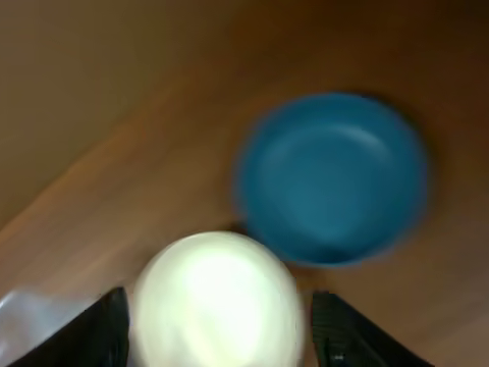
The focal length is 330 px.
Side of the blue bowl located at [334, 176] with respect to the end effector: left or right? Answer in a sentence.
With the gripper as reference, the blue bowl located at [334, 176] sits to the right.
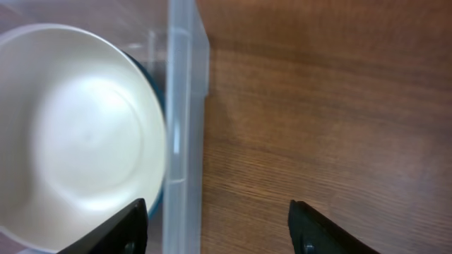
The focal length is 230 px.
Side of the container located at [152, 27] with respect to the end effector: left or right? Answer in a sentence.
With the gripper as reference, the container located at [152, 27] sits to the left.
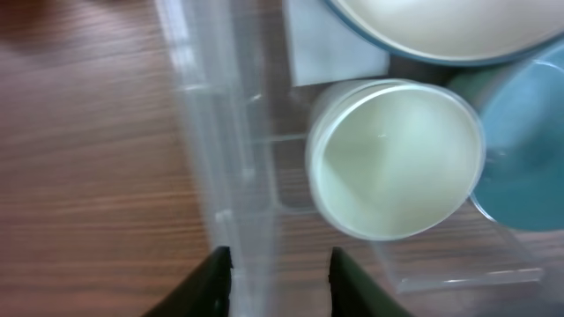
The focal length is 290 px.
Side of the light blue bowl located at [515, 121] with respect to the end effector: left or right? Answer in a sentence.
With the gripper as reference, the light blue bowl located at [515, 121] sits to the right.
